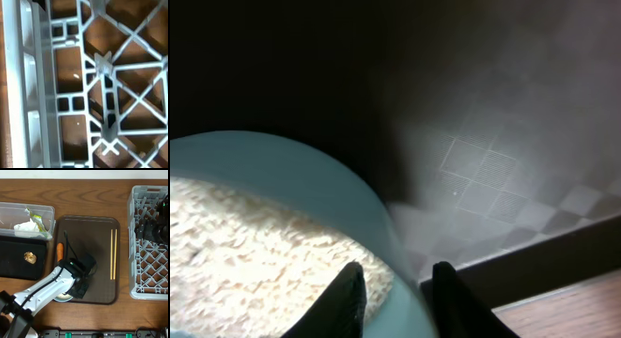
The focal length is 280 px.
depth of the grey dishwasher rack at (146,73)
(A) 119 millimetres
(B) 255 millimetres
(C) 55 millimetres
B
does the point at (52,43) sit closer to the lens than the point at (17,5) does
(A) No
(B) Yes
A
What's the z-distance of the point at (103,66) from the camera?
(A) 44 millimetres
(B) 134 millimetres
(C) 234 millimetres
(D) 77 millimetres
C
